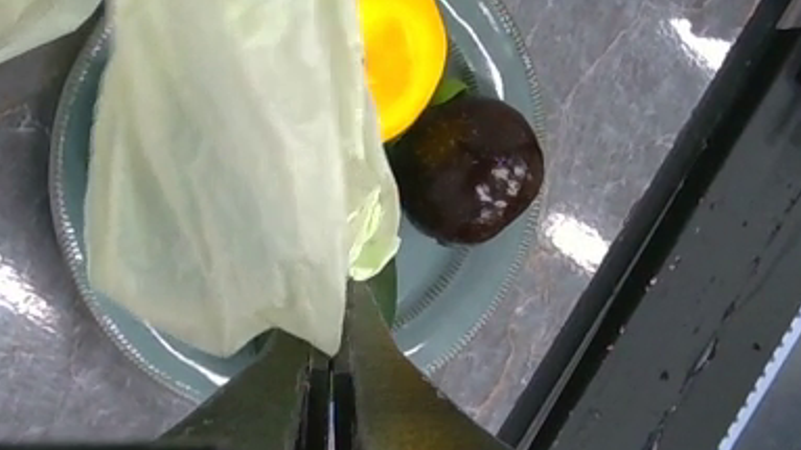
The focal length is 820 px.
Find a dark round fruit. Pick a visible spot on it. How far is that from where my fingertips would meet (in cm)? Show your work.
Where the fingertips would meet: at (333, 298), depth ≈ 14.9 cm
Dark round fruit: at (467, 166), depth ≈ 32.3 cm
Forward = object depth - fingertip depth = 32.3 - 14.9 = 17.4 cm
Right of the fingertips ≈ 5.1 cm
Down from the fingertips ≈ -3.0 cm
Total distance = sqrt(forward^2 + right^2 + down^2) = sqrt(17.4^2 + 5.1^2 + (-3.0)^2) = 18.4 cm
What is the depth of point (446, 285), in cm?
38.7
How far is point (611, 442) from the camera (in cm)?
46.5
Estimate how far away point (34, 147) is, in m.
0.320
